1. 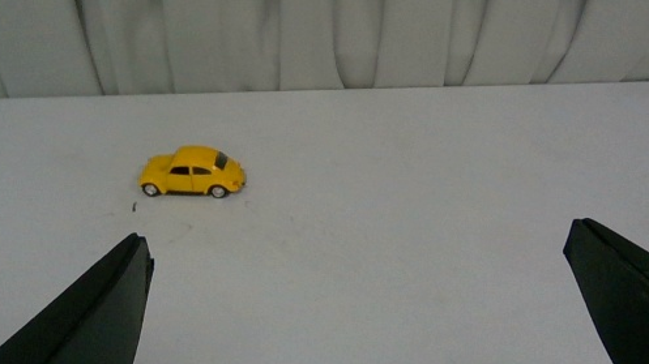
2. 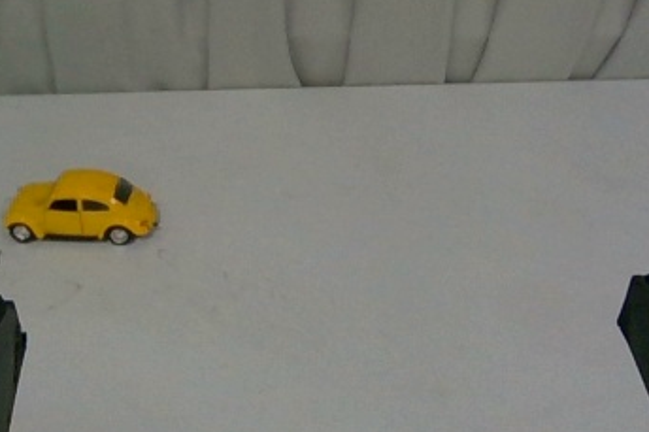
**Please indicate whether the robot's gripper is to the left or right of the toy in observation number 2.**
right

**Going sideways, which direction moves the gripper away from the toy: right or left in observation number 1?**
right

